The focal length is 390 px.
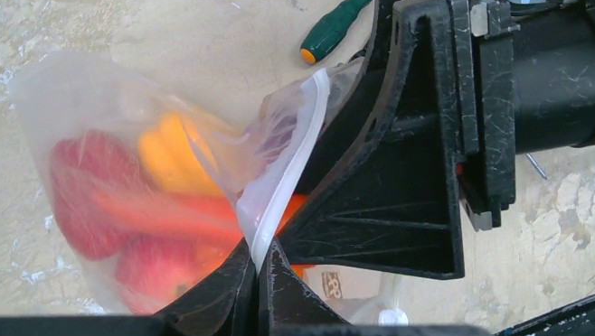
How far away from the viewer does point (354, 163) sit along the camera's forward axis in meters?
0.153

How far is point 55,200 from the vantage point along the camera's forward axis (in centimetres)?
31.6

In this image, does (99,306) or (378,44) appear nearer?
(378,44)

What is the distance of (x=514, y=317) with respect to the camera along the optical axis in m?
0.406

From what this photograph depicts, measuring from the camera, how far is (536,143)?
0.157 meters

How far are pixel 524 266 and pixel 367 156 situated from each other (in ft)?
1.140

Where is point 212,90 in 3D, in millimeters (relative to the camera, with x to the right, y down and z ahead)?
(-76, -69, 345)

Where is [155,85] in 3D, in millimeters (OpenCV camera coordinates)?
(-123, -72, 334)

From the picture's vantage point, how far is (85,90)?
32.3 centimetres

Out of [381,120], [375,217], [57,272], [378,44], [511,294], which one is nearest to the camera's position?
[381,120]

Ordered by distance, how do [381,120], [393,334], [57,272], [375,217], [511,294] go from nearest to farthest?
[393,334], [381,120], [375,217], [57,272], [511,294]

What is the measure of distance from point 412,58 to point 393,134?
2.7 centimetres

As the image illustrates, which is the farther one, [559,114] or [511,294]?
[511,294]

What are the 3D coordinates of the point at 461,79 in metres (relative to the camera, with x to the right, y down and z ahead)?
(0.052, -0.028, 0.128)

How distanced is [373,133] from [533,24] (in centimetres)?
7.1

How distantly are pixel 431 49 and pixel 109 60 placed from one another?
11.51 inches

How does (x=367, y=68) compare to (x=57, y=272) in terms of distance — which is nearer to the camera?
(x=367, y=68)

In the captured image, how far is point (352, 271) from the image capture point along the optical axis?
0.365m

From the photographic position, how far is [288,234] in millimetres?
173

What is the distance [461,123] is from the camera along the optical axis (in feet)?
0.447

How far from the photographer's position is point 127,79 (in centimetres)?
32.9

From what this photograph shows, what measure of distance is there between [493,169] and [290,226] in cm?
8.3

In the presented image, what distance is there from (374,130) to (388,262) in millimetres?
58
